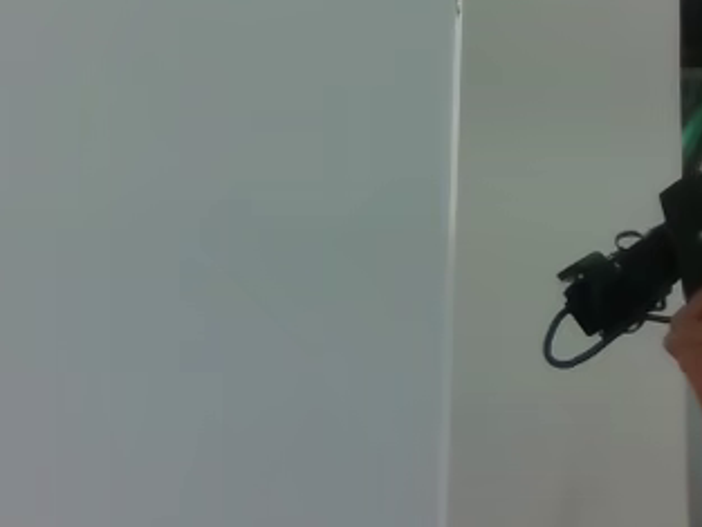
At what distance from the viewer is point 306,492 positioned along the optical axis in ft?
2.809

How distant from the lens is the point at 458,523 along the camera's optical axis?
74.64 inches

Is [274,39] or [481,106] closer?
[274,39]

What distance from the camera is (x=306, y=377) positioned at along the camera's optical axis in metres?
0.873

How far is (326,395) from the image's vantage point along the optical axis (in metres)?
0.870

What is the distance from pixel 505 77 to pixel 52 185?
120.8 cm

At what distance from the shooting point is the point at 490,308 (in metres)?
1.949

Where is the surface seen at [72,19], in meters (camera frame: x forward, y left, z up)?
(0.943, 0.194, 0.171)

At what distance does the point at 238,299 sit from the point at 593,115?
3.980 ft

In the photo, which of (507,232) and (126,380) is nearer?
(126,380)

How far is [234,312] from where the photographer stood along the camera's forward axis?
88.7 centimetres

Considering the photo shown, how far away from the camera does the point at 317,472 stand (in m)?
0.859

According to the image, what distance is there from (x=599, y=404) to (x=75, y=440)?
116.5 cm

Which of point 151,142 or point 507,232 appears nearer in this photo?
point 151,142

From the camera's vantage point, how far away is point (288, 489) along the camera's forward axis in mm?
857

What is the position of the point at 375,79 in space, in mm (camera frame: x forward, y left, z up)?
(918, -17, 124)

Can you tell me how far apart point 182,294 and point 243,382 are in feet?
0.233

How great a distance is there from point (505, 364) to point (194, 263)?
43.06 inches

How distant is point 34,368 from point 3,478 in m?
0.072

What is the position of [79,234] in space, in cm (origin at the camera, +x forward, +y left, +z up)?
(90.6, 18.1, 1.9)

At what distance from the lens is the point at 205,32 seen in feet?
3.063
